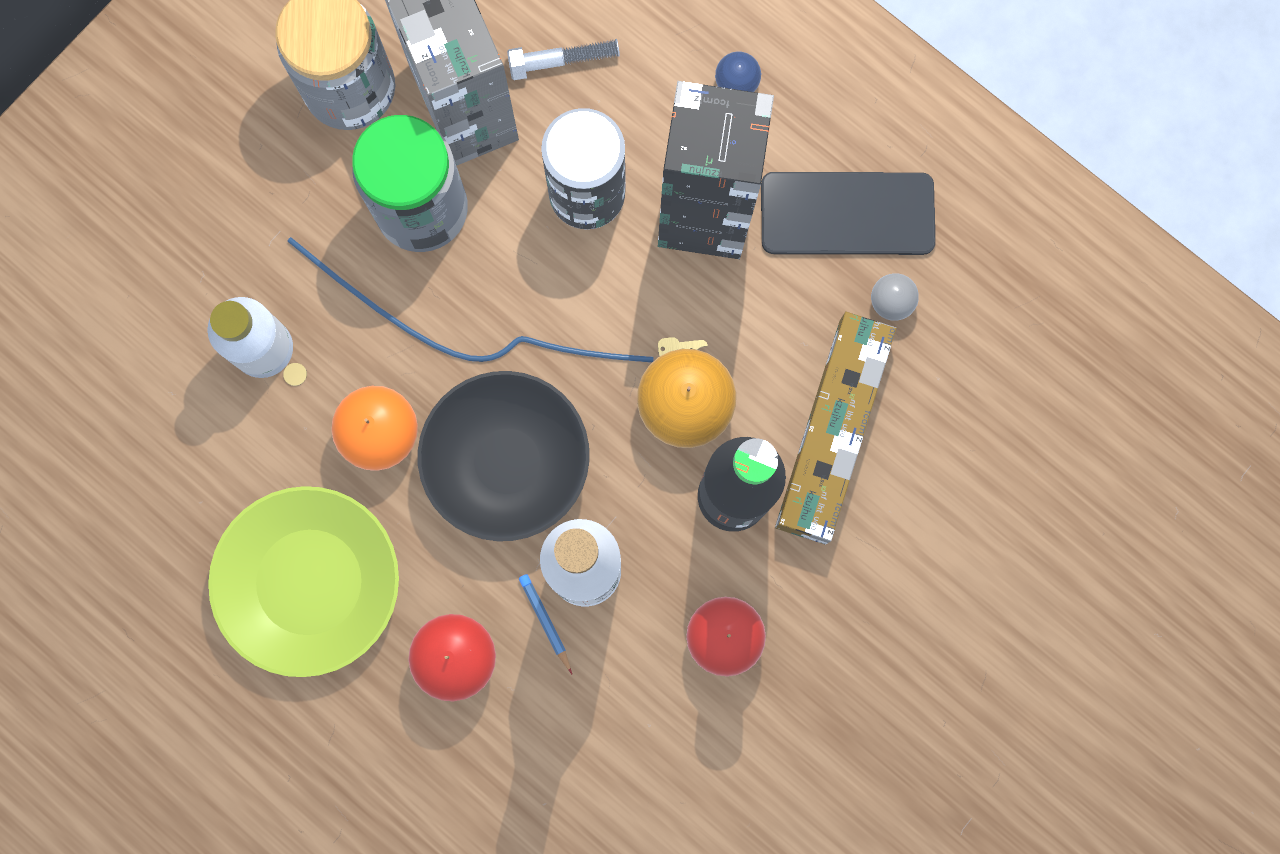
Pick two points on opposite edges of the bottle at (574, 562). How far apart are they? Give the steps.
Actual span ~ 5.8 cm
Edges: (540, 562), (620, 562)
Span in pixels = 620 - 540 = 80 px
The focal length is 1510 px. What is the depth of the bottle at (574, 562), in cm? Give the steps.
Depth = focal length * actual span / span in pixels = 1510 * 5.8 / 80 = 109.5 cm
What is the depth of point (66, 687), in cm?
123.8
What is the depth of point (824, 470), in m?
1.233
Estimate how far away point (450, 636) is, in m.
1.186
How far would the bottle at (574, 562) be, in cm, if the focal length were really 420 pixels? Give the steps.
Depth = focal length * actual span / span in pixels = 420 * 5.8 / 80 = 30.4 cm
